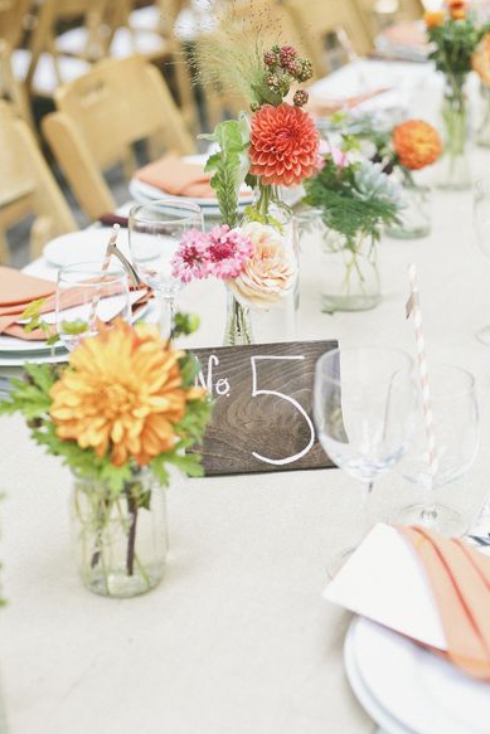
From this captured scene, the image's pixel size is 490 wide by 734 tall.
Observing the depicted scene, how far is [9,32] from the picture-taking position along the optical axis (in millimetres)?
4375

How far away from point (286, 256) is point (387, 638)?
47 centimetres

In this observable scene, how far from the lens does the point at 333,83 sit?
281 centimetres

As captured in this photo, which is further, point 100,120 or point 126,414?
point 100,120

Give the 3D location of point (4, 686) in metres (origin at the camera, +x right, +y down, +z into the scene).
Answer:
(-0.19, 0.26, 0.86)

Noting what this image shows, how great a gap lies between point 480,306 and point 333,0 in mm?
2343

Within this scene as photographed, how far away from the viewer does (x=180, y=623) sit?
929 mm

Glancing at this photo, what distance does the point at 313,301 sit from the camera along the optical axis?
1.59 metres

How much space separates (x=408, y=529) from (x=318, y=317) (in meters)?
0.62

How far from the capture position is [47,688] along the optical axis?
859 mm

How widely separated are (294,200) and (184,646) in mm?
1094

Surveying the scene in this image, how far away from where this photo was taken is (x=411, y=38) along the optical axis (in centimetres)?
310

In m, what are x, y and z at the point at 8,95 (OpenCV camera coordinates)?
(-1.02, -1.17, 4.62)

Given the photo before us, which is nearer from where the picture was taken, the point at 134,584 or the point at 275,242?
the point at 134,584

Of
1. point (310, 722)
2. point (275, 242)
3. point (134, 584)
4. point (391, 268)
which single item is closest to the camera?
point (310, 722)

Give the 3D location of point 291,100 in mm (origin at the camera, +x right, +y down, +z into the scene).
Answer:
(55, -318, 1268)

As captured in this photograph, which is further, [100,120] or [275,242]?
[100,120]

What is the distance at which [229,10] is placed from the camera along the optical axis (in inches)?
49.4

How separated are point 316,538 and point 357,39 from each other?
296cm

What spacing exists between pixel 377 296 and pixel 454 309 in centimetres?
11

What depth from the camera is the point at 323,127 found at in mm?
2170

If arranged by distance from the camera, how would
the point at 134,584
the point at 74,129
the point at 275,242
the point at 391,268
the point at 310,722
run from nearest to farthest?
the point at 310,722 < the point at 134,584 < the point at 275,242 < the point at 391,268 < the point at 74,129

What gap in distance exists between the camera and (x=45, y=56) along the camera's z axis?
4999 millimetres
